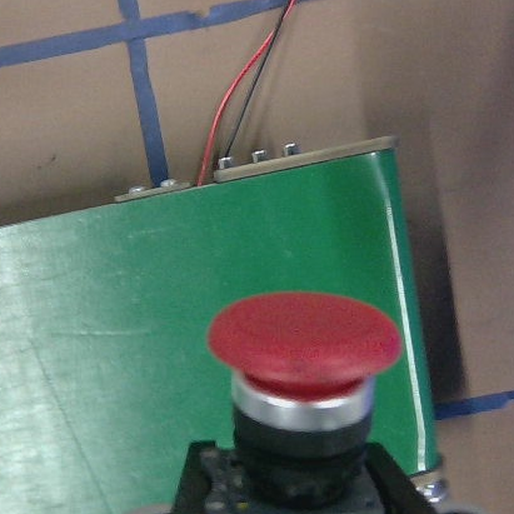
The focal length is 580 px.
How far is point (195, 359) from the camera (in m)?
0.263
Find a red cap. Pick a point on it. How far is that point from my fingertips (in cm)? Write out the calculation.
Where the fingertips would meet: at (286, 477), depth ≈ 16.0 cm
Red cap: at (300, 345), depth ≈ 12.8 cm
Ahead = object depth − fingertip depth = 12.8 − 16.0 = -3.2 cm
Right of the fingertips ≈ 0.1 cm
Down from the fingertips ≈ -4.0 cm
Total distance = √(ahead² + right² + down²) = √((-3.2)² + 0.1² + (-4.0)²) = 5.1 cm
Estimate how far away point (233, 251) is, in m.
0.255
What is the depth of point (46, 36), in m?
0.309
